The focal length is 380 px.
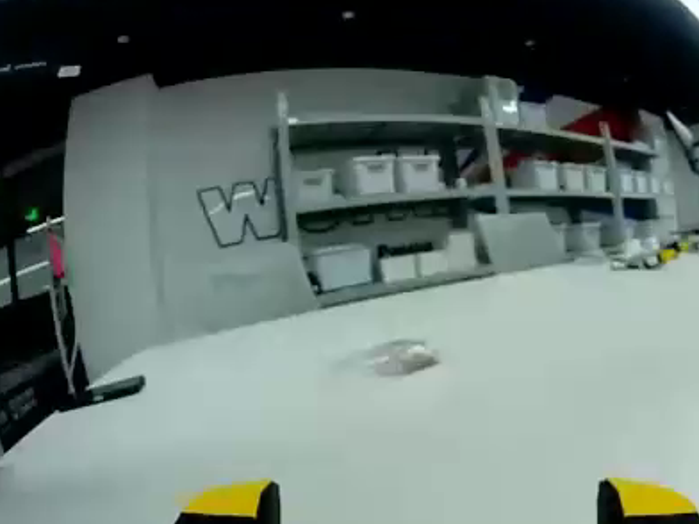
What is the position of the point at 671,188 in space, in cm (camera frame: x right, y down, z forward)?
(365.3, -106.2, 320.5)

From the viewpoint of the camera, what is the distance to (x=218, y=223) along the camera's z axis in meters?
2.705

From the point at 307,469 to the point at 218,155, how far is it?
2.869 metres

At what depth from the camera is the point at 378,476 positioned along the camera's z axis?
205 mm

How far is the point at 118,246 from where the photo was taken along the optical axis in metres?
2.383

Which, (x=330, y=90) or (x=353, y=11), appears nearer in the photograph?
(x=353, y=11)

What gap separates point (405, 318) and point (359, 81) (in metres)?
2.887

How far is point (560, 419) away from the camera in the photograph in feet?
0.720

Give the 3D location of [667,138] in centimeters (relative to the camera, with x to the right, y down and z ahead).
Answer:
(394.3, -185.6, 345.3)

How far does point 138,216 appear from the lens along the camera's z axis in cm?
245.1

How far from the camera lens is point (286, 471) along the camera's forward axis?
0.231 m

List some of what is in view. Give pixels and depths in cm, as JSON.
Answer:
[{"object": "long white counter", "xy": [539, 373], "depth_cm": 31.5}]

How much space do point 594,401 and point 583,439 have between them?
0.059m

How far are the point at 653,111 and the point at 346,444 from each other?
564.0 cm

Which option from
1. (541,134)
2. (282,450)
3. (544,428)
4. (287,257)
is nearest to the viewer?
(544,428)

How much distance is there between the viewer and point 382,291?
8.102ft

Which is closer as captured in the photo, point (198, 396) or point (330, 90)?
point (198, 396)

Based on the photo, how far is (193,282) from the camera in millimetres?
2604
